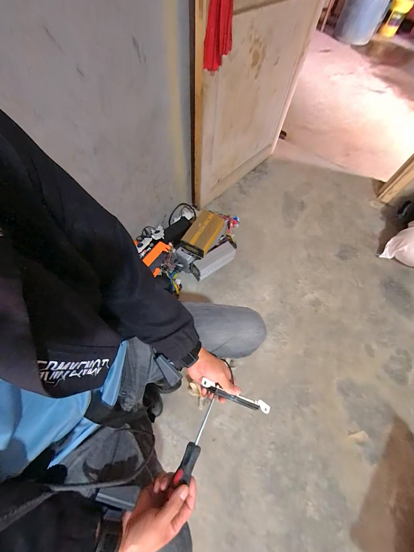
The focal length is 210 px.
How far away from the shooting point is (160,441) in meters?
0.752

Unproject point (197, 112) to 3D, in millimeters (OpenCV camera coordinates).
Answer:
(-42, -689, 873)

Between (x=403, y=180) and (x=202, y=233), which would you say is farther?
(x=403, y=180)

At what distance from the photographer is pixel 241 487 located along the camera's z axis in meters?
0.709

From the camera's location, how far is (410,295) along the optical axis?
1044mm

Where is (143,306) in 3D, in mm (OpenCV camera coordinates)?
(-115, 56, 376)

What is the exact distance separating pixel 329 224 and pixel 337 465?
1.123 m

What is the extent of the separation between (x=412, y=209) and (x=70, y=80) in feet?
5.225

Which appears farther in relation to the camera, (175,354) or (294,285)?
(294,285)

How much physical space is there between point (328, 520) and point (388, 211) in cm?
148.1

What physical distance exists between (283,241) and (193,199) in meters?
0.579

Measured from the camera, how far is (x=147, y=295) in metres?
0.385

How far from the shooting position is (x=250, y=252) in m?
1.161

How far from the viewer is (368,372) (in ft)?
2.920

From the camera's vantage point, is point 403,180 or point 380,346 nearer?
point 380,346

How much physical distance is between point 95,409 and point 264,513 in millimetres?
761

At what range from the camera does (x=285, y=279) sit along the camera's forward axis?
108.6 centimetres

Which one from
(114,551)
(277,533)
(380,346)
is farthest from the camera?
(380,346)

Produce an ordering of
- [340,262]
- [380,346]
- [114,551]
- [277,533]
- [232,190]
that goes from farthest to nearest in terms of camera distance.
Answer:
[232,190], [340,262], [380,346], [277,533], [114,551]

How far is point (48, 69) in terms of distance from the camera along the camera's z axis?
475 millimetres

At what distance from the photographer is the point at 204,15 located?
764 millimetres

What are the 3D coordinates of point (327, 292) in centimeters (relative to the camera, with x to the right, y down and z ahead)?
(60.8, 8.2, 104.6)

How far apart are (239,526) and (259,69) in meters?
1.740
